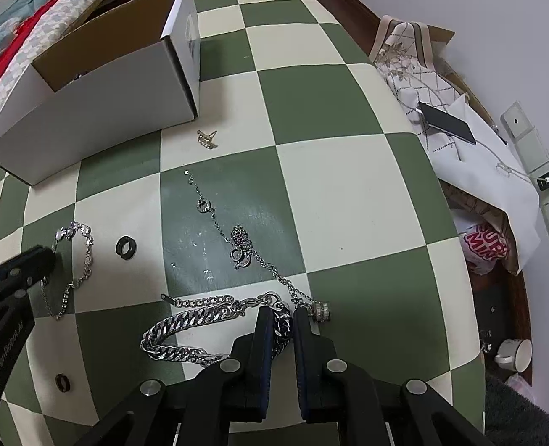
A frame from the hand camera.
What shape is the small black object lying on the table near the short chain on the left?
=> It is a small round ring with a hole in the middle.
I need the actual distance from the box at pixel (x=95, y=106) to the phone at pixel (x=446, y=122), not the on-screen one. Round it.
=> 62 cm.
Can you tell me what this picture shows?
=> A black gripper reaches over several silver chains and small pieces lying on a checkered surface, with an open box at the upper left and assorted items off to the right.
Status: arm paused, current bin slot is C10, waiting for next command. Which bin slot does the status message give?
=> The status message gives bin slot C10.
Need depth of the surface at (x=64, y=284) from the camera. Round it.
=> 13 cm.
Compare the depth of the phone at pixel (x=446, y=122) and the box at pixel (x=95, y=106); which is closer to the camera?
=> The box.
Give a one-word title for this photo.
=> Jewelry
